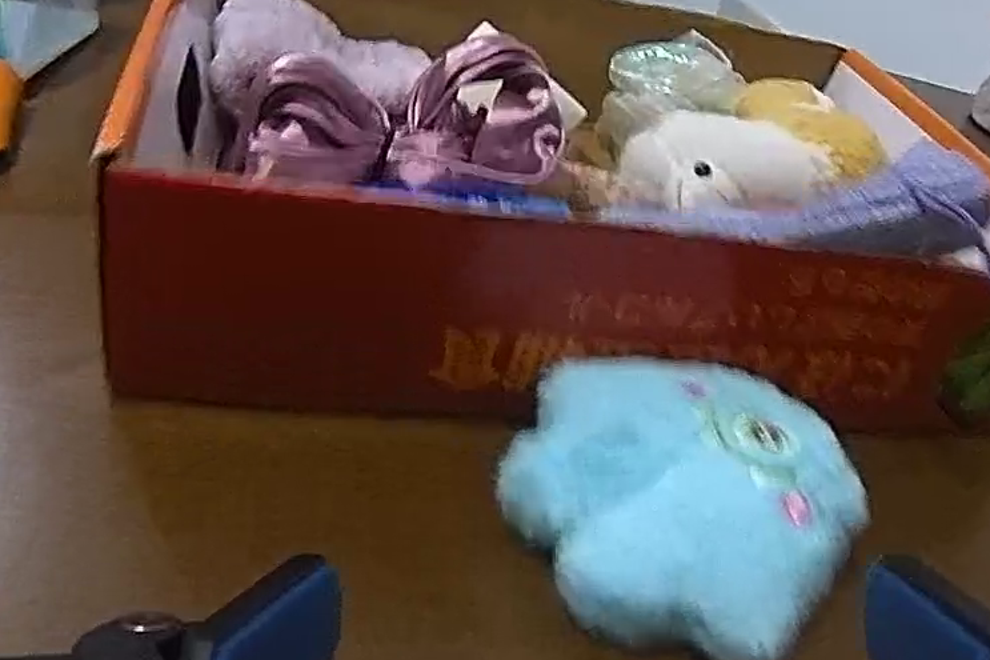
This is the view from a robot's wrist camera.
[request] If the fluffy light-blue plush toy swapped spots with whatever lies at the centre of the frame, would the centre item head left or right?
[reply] right
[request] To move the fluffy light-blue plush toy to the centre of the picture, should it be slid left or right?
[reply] left
